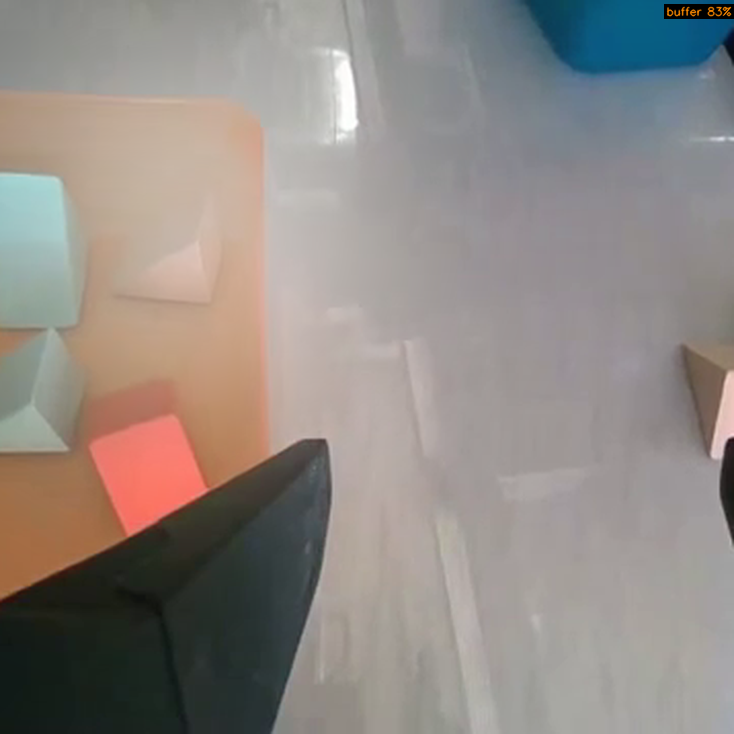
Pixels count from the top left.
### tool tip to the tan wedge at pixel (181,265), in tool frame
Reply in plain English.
11.7 centimetres to the left, 0.2 centimetres up and 15.7 centimetres forward to get there.

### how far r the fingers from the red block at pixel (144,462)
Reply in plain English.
Estimated at 16.4 centimetres.

